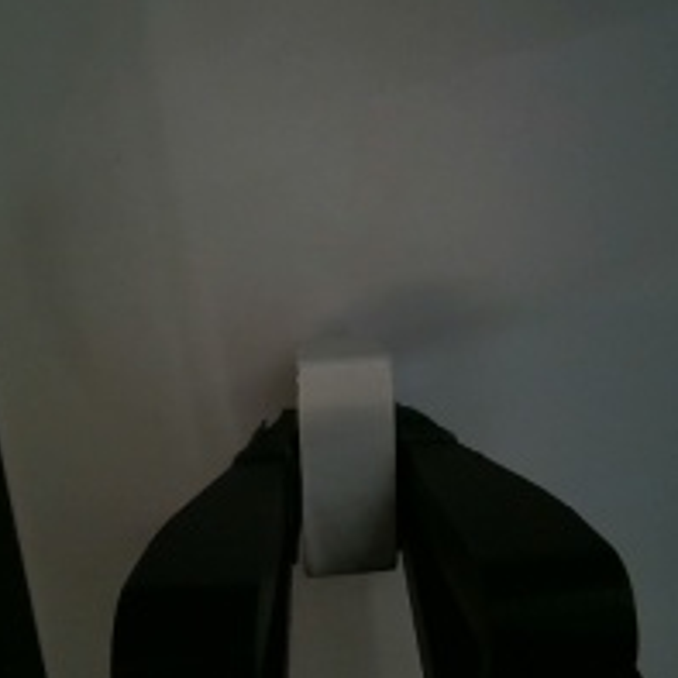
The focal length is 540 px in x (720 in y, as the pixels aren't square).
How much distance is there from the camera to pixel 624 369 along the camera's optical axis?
6.94 inches

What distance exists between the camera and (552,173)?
0.170m

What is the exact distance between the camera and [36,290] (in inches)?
6.09

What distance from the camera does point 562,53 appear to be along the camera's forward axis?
167 millimetres

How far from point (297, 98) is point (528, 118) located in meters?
0.070

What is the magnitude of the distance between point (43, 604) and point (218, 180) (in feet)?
0.362

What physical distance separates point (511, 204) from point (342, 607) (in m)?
0.110

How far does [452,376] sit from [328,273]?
0.146ft

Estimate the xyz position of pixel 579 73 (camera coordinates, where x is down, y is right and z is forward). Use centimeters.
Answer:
(-6.0, 7.3, 16.8)

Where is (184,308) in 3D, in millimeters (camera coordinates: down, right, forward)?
(-7, -47, 162)

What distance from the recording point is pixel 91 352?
0.156m

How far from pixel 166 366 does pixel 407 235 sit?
78 mm

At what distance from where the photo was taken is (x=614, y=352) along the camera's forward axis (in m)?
0.176

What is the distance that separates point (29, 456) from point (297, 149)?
4.15 inches

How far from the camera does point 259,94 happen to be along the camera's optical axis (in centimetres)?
16.1

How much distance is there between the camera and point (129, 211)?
0.159 metres

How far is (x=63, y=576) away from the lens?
158 millimetres

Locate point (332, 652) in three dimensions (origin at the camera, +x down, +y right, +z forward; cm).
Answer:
(7.8, -0.2, 17.6)
